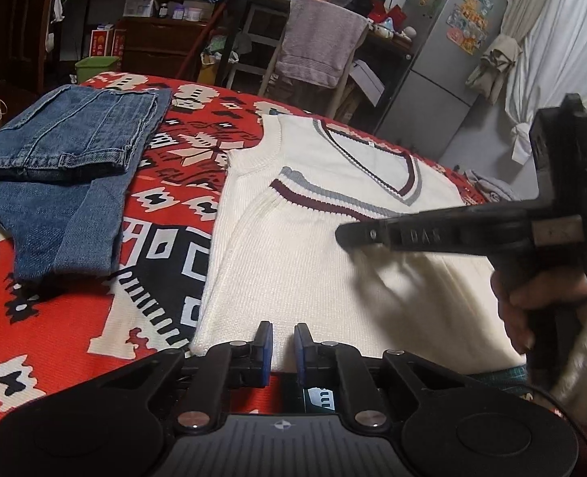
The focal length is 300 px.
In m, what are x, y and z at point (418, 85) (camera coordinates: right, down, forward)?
(0.708, -0.875, 1.448)

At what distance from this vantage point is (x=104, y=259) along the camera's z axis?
0.444ft

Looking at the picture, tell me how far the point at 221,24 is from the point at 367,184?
1556 mm

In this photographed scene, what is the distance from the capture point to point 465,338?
0.21 m

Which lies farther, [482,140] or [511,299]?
[482,140]

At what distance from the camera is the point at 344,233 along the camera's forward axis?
0.755 ft

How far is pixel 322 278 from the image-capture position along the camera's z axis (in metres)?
0.21

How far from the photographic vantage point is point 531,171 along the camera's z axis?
1163mm

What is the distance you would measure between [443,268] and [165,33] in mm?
1754

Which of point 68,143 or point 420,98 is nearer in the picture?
point 68,143

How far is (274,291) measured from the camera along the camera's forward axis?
7.28 inches

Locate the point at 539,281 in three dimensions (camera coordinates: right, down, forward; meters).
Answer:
(0.143, 0.022, 0.130)

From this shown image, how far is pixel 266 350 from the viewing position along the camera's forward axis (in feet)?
0.38

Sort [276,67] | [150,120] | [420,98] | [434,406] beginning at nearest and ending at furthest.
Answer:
[434,406], [150,120], [276,67], [420,98]

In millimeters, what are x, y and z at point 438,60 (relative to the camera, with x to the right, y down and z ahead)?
(808, -1005, 1327)

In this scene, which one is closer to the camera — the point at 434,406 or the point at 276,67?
the point at 434,406

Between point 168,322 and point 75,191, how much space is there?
0.13 meters

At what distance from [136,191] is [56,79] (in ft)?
6.70

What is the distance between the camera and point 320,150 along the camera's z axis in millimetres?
377

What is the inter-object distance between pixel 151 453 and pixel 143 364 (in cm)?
4.3

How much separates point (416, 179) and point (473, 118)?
1641 mm

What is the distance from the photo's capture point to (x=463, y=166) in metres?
1.67

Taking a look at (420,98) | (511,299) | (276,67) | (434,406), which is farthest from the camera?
(420,98)
